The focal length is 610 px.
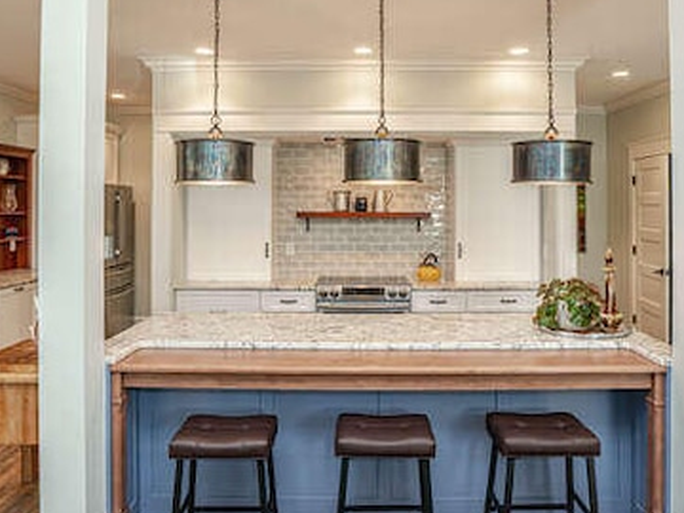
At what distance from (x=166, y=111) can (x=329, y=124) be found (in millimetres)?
1219

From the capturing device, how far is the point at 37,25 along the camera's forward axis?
3.76 metres

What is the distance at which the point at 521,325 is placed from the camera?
3.17m

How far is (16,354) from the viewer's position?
3004 millimetres

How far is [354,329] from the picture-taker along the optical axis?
121 inches

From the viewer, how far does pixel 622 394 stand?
2853 millimetres

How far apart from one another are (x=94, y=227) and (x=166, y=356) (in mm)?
656

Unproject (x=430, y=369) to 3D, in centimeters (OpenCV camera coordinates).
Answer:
(36, 46, 250)

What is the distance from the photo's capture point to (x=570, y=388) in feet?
8.37

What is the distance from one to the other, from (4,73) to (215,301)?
263cm

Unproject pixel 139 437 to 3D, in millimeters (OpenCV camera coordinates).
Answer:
(-945, 845, 2894)

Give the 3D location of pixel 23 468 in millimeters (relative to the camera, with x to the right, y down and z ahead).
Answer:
(-1709, 1134, 3339)

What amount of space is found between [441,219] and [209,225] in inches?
82.5

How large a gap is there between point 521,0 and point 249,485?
2869mm

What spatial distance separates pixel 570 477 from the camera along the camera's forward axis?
251 centimetres

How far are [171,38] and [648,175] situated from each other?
4.46 meters

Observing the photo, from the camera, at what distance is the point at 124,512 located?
8.75 feet

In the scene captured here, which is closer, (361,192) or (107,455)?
(107,455)

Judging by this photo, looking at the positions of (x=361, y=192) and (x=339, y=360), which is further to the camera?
(x=361, y=192)

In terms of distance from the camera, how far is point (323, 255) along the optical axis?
564 cm

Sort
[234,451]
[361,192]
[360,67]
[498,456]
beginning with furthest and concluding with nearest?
[361,192] > [360,67] > [498,456] > [234,451]

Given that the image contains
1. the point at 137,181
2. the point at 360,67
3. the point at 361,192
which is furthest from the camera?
the point at 137,181
